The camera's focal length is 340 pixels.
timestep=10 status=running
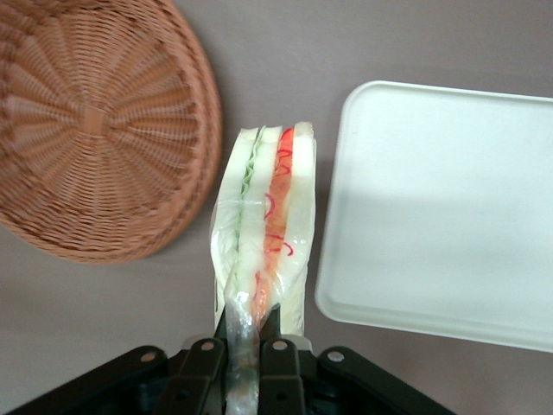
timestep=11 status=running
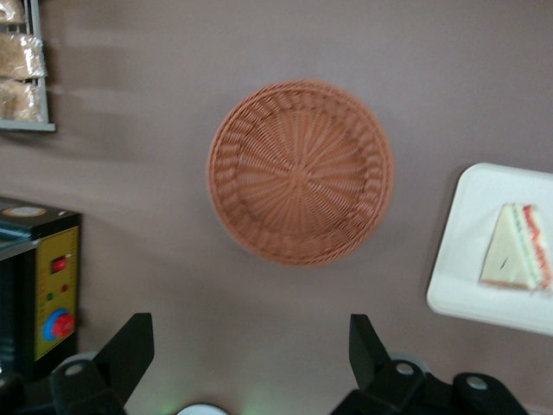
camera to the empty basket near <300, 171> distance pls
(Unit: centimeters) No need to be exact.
about 56 cm
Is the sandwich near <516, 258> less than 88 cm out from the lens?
yep
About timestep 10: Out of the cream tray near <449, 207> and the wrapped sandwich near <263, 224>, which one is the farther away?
the cream tray
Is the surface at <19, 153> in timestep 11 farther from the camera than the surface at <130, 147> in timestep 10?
yep
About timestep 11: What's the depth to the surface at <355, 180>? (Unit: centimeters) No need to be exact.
about 55 cm
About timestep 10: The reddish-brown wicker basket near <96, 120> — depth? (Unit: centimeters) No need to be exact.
about 36 cm
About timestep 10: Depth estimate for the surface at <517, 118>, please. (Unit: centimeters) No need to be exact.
about 33 cm
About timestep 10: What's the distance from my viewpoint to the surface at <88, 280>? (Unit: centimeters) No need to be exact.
about 43 cm
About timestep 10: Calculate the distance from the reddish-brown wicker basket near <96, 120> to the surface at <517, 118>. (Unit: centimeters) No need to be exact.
about 43 cm
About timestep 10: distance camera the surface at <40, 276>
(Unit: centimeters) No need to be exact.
about 43 cm
